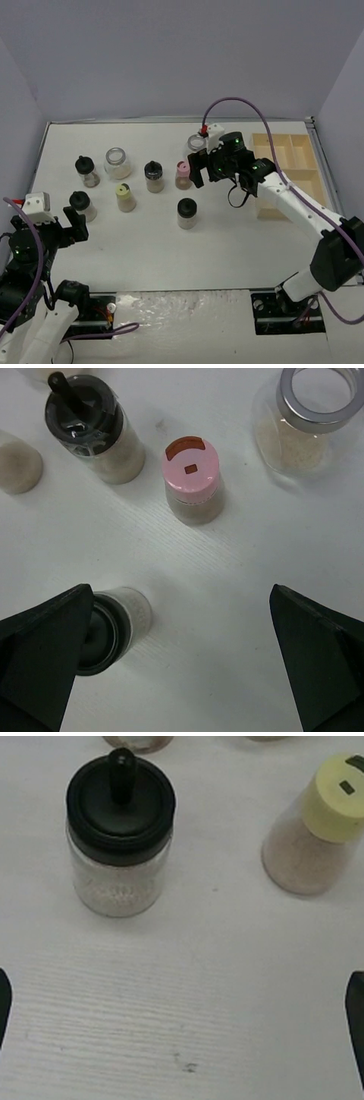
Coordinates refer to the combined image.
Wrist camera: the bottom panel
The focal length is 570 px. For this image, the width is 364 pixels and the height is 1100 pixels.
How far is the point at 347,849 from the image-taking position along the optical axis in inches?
14.70

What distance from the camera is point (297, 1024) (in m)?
0.39

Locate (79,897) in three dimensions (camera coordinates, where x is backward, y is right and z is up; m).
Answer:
(-0.408, -0.073, 0.015)

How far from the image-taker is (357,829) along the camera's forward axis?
34.9cm

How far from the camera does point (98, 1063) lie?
0.37 metres

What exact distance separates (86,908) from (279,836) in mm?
145

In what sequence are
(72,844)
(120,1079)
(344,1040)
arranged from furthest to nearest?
(344,1040) → (120,1079) → (72,844)

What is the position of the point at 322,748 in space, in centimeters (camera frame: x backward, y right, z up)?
(-48.0, 12.0, 14.4)

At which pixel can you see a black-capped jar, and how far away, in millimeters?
(121, 833), 310 millimeters

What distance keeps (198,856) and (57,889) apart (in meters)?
0.11

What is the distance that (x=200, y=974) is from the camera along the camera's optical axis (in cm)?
39.9

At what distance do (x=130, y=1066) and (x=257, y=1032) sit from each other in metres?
0.09

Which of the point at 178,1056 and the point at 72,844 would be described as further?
the point at 178,1056

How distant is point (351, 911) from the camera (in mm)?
429

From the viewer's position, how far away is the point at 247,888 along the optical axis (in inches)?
16.77

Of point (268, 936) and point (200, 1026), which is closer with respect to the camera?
point (200, 1026)

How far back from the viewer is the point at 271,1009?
0.40 meters

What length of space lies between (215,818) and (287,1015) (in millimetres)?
160
